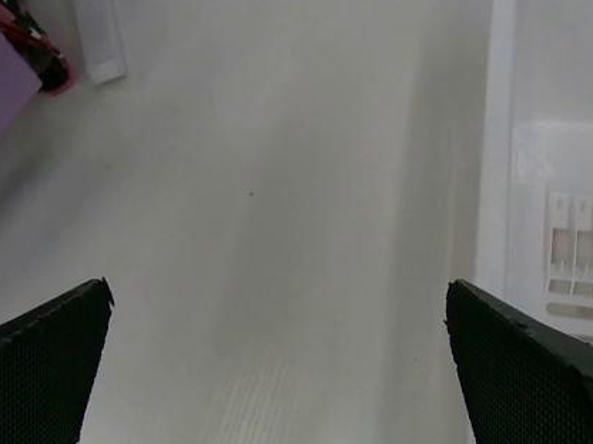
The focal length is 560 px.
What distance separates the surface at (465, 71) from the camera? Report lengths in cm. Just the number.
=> 44.6
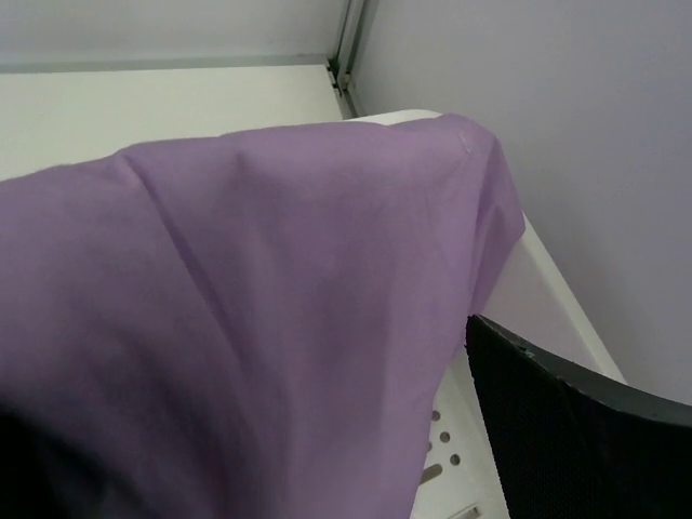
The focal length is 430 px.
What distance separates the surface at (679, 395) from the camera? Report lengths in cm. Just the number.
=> 23.1
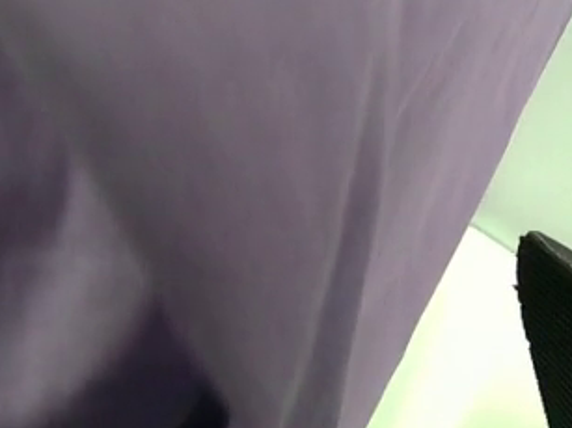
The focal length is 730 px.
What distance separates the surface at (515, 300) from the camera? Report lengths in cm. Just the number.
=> 63.4
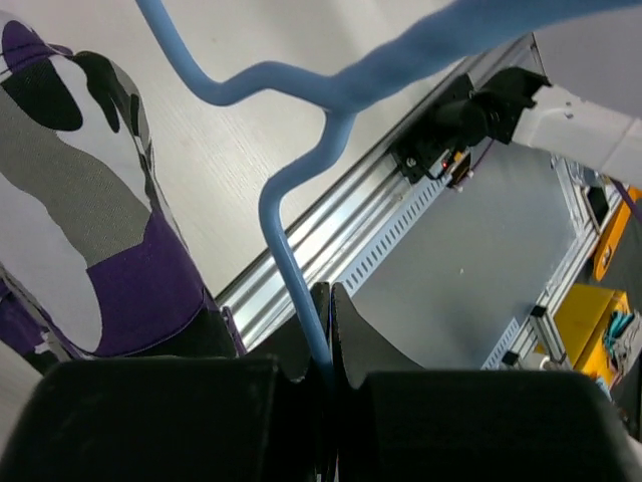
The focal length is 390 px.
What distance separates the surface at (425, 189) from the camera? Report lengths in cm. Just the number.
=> 59.4
